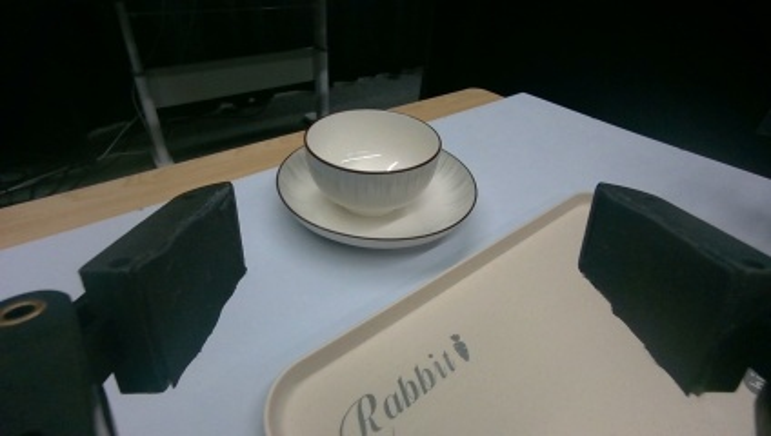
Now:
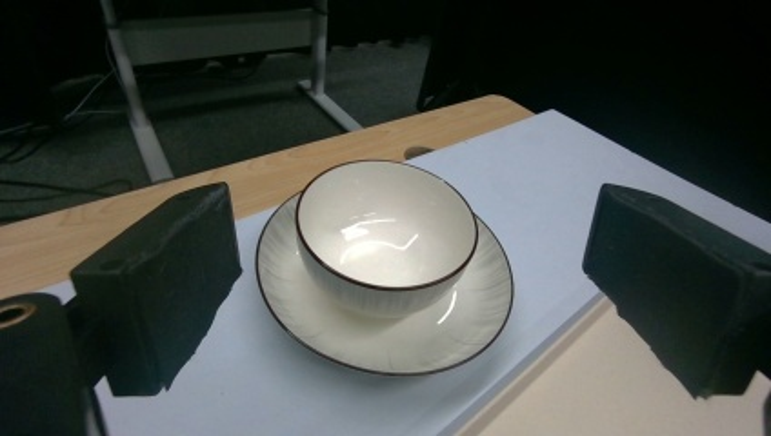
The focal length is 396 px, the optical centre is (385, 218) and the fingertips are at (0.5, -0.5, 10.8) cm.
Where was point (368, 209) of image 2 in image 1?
[360, 147]
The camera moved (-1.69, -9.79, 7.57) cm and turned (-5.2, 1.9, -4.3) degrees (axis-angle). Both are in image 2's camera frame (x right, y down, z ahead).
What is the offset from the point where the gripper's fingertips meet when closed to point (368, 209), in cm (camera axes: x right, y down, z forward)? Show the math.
Match in image 1: (360, 147)
Lens distortion: small
Without the rotation = (360, 147) rotated by (5.2, -1.9, 4.3) degrees = (353, 107)
Disparity in y = 107 - 209 = -102 px
Pixels from centre = 107 - 218 = -111 px
Depth = (focal length * move down - pixels from centre * move ahead) / disparity = (396 * (-9.79) - (-111) * 7.57) / (-102) = (-3876.84 - (-840.27)) / (-102) = -3036.57 / (-102) = 29.8 cm
Right of the camera = (x - centre x) * depth / focal length = (368 - 385) * 29.8 / 396 = -1.3 cm
Down from the camera = (y - centre y) * depth / focal length = (209 - 218) * 29.8 / 396 = -0.7 cm
Offset = (right, down, depth) - fingertips = (-1.3, -0.7, 29.8) - (0.5, -0.5, 10.8) = (-1.8, -0.2, 19.0) cm
Between the fingers? no
